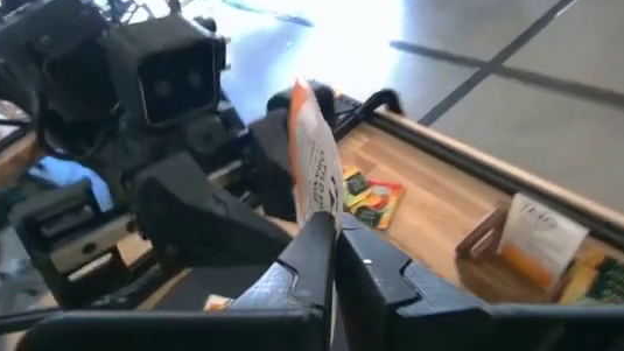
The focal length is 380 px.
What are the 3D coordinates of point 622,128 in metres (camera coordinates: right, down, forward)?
(1.141, -0.172, 1.403)

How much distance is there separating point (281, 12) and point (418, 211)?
3.483 metres

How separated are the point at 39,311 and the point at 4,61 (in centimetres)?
45.0

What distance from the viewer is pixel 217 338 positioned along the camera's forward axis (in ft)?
0.111

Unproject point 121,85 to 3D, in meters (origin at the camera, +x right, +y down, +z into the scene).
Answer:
(-0.102, -0.048, 0.200)

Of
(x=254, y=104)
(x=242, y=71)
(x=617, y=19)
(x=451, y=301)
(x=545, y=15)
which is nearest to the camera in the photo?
(x=451, y=301)

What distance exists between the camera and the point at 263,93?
2623mm

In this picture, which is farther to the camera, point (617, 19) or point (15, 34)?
point (617, 19)

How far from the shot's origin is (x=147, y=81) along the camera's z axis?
0.603ft

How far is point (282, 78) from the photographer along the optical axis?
267.2 cm

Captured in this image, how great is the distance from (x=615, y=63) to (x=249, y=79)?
2.184 meters

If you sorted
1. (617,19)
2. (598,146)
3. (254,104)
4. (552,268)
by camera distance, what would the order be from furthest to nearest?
(254,104)
(617,19)
(598,146)
(552,268)

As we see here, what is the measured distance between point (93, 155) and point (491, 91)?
1867mm

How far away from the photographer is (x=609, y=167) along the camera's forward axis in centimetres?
132.3

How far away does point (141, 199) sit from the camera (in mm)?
165

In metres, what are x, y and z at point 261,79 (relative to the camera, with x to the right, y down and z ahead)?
(-0.371, -0.707, 2.782)

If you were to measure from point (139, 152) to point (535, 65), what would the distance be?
201.7cm

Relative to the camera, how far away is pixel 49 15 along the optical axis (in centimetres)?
20.2

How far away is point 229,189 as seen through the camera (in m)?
0.215

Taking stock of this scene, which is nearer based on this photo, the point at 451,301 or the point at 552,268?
the point at 451,301

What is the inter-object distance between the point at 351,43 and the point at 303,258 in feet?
8.968

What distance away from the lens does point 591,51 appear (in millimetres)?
1718

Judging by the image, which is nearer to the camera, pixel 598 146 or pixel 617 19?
pixel 598 146
